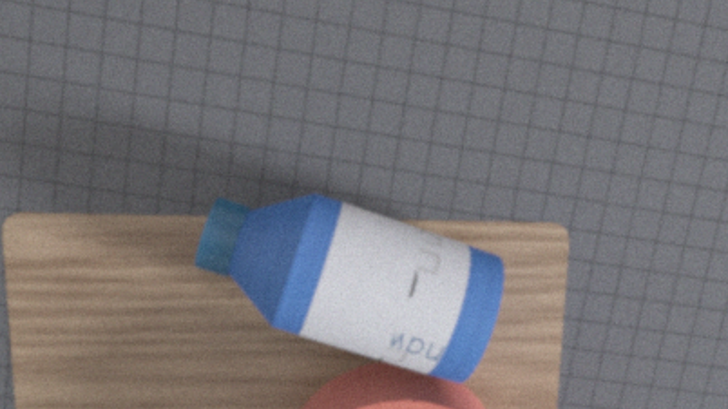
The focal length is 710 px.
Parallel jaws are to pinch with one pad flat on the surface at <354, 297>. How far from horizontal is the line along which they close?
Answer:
88 deg.
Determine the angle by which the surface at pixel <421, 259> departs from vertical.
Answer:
45 deg.
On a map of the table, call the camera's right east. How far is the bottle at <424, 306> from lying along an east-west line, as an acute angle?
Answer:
19 deg.
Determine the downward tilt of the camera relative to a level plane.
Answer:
83 deg.
